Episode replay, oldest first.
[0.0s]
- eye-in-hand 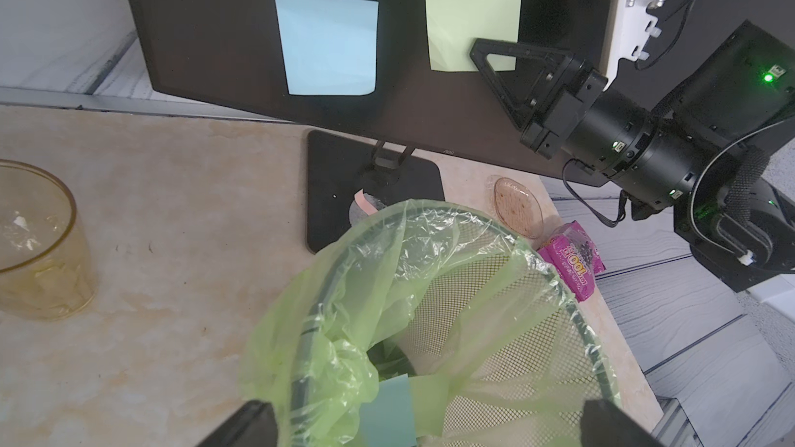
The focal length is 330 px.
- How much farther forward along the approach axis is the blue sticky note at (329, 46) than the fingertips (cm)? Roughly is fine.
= 24
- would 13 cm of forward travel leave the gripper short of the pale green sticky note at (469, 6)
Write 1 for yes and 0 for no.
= 1
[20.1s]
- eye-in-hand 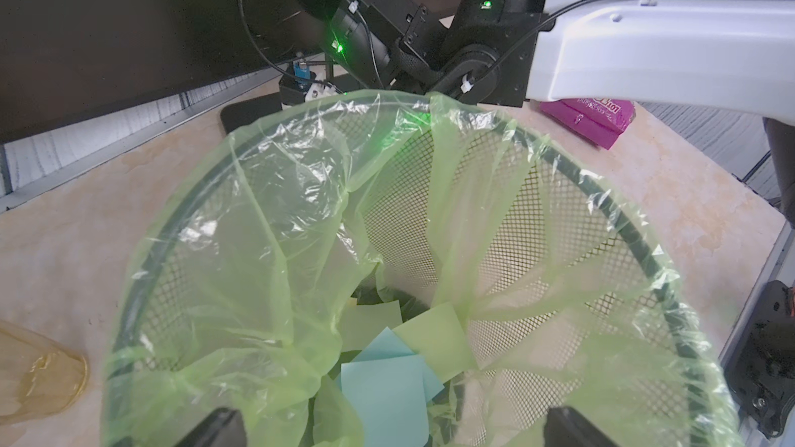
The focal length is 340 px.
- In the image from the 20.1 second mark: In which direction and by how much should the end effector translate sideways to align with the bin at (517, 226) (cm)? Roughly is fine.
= right by 8
